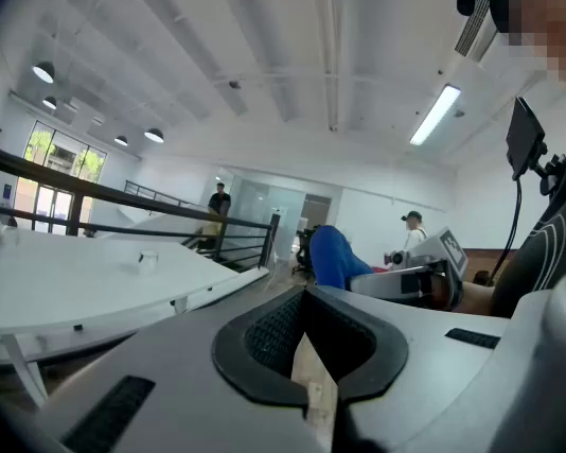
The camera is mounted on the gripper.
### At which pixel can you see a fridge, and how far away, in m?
I'd need a view that shows the fridge, and this one doesn't.

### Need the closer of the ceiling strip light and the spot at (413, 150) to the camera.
The ceiling strip light

